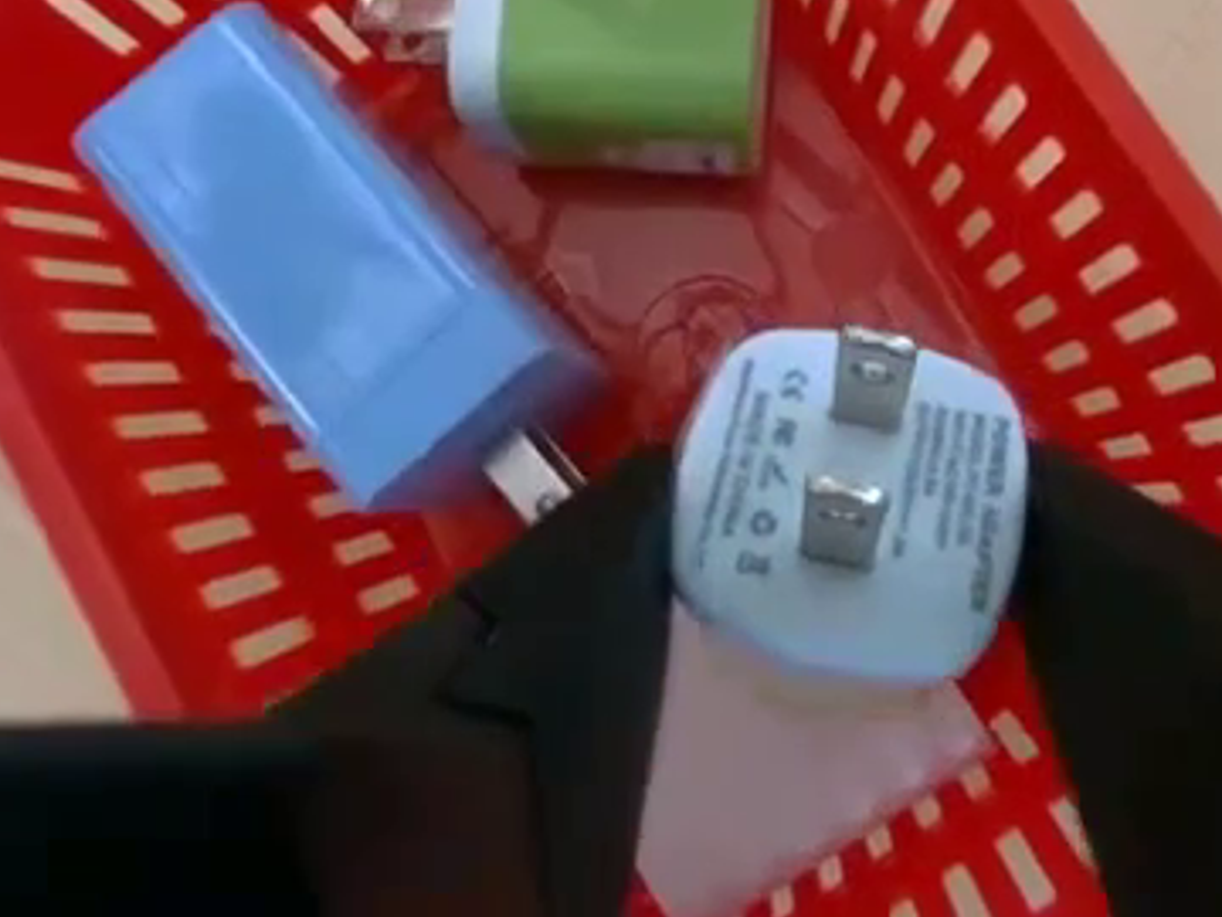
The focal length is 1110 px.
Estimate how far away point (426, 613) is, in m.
0.071
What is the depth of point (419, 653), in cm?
6.5
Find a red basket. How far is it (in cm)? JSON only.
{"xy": [975, 208], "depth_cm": 14.4}
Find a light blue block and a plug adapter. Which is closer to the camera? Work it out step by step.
Light blue block: pixel (409, 361), depth ≈ 11.9 cm
Plug adapter: pixel (846, 514), depth ≈ 9.8 cm
Comparison: 9.8 < 11.9
Closer to the camera: plug adapter
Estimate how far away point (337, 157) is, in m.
0.123
